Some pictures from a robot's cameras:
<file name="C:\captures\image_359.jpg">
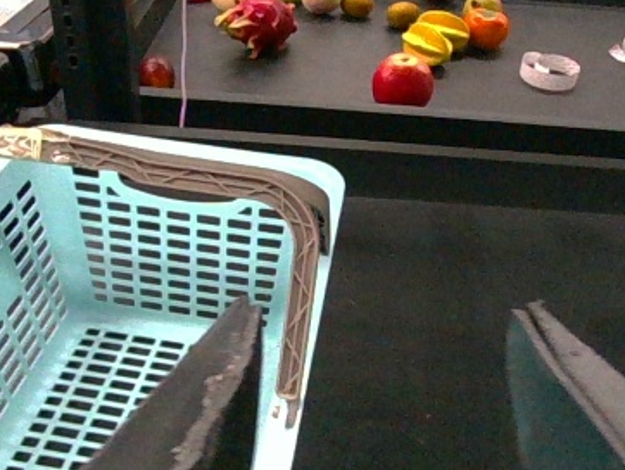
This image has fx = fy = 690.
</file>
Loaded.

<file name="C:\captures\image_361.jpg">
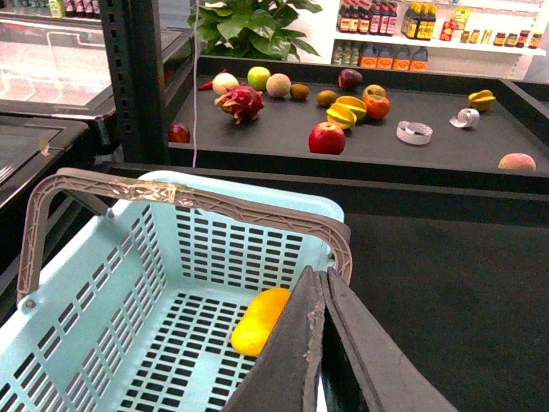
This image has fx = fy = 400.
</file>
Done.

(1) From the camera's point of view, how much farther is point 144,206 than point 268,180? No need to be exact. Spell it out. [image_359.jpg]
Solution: Twenty-seven centimetres
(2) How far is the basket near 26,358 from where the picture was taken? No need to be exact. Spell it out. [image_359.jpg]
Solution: Sixty centimetres
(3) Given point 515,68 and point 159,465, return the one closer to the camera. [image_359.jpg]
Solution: Point 159,465
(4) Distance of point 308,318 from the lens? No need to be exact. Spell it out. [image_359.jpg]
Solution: Thirty-five centimetres
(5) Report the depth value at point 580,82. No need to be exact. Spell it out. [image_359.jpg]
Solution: One hundred twenty-three centimetres
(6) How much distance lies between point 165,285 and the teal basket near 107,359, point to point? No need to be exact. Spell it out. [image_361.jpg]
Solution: Sixteen centimetres
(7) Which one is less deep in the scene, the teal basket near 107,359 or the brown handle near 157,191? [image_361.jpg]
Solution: The brown handle
